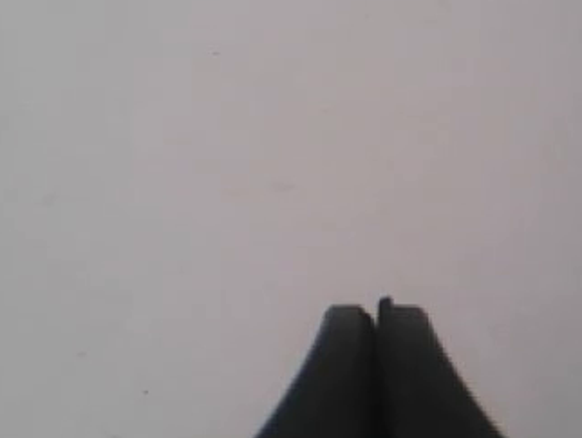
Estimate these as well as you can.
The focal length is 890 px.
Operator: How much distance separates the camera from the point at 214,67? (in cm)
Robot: 34.5 cm
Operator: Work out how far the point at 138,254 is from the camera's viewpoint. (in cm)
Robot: 29.0 cm
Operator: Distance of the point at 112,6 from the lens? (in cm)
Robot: 37.3 cm
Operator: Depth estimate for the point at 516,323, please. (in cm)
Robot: 25.8 cm
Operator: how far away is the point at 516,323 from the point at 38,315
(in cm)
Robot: 14.2 cm
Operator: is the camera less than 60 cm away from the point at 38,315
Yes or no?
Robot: yes
